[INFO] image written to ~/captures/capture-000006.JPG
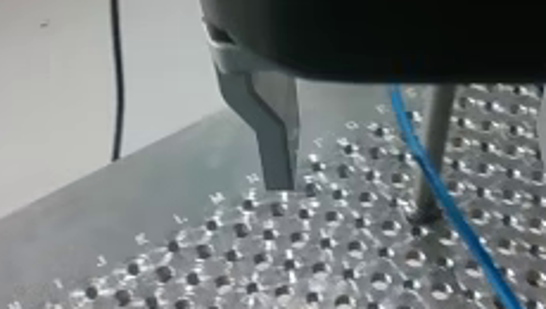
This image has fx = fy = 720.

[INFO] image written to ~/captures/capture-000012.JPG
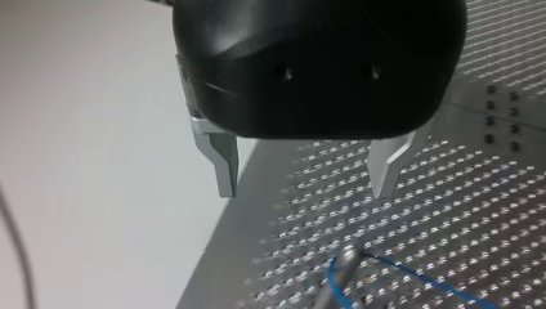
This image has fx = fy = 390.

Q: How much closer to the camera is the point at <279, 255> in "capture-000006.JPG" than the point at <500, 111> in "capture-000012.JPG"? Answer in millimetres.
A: 152 millimetres
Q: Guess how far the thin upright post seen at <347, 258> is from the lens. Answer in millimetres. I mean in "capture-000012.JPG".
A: 204 millimetres
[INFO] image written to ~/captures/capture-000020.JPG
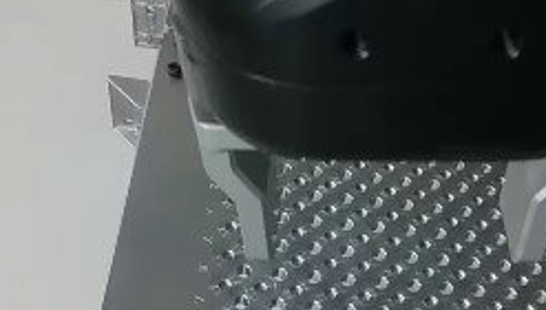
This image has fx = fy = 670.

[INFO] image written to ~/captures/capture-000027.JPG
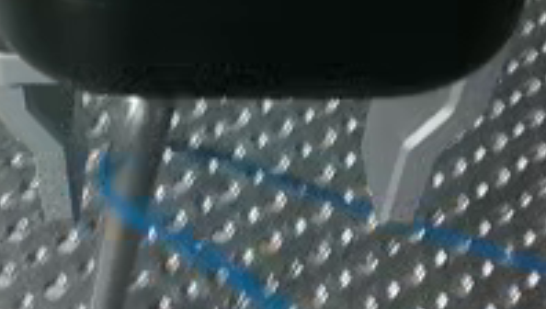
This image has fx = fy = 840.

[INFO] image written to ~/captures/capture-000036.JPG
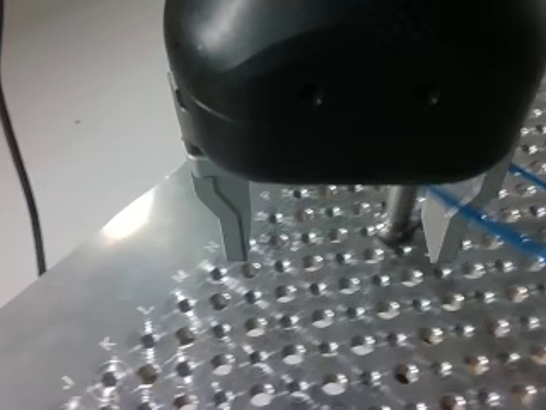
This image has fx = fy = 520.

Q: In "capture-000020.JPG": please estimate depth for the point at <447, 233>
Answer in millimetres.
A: 415 millimetres
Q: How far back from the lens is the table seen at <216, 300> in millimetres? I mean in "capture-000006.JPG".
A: 336 millimetres
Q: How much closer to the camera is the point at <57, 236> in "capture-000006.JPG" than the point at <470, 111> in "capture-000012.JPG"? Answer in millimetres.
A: 129 millimetres
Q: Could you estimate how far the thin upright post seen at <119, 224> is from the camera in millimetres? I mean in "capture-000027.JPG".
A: 215 millimetres
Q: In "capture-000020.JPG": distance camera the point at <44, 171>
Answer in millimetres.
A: 418 millimetres
